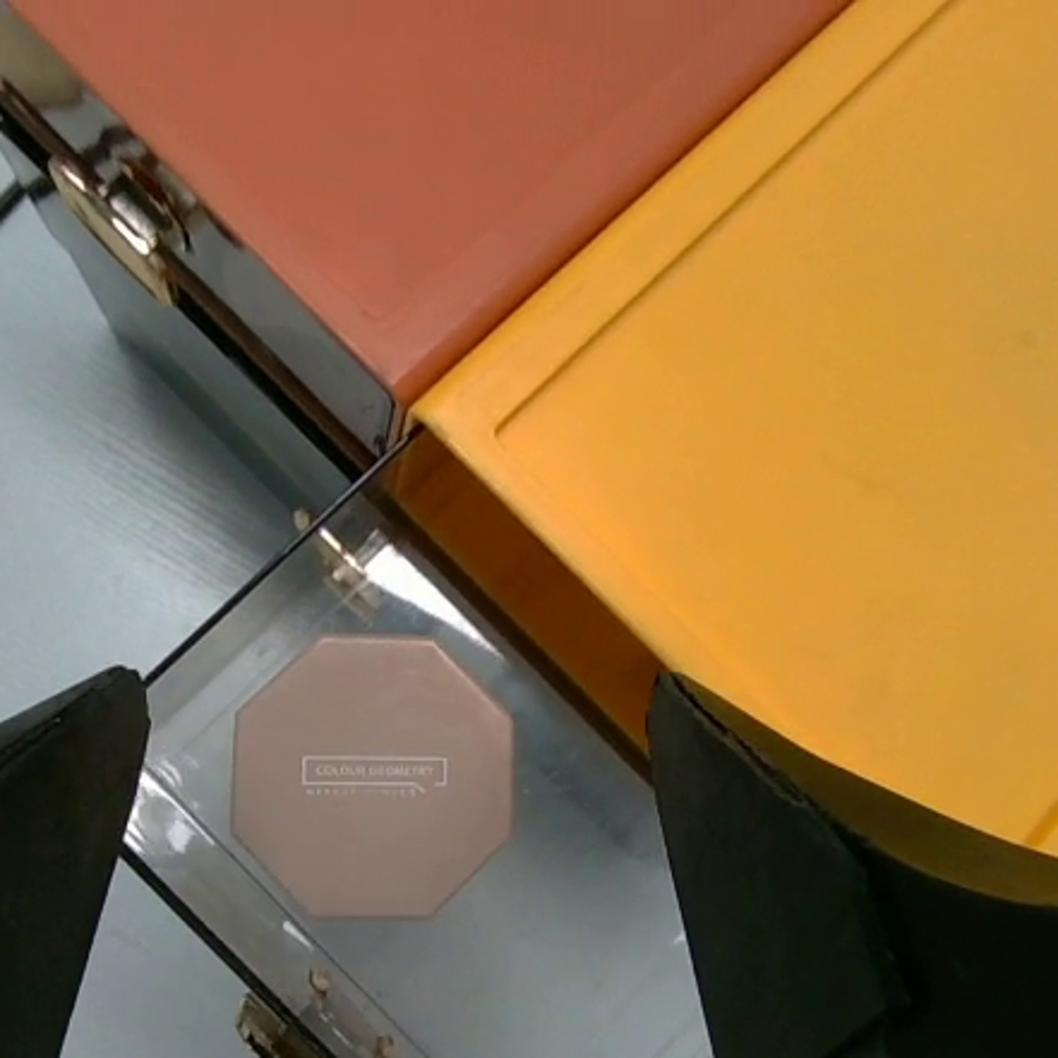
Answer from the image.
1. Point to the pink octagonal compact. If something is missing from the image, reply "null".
<375, 773>
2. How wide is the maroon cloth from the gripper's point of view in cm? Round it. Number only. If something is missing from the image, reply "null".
null
